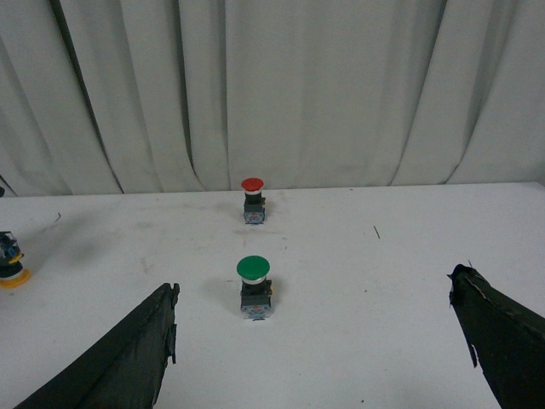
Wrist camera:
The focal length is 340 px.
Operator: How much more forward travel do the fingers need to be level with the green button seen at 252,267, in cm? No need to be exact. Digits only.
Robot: 23
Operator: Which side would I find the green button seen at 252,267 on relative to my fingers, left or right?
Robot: left
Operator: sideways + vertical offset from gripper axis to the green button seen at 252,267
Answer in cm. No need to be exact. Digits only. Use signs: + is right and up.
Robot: (-3, -18)
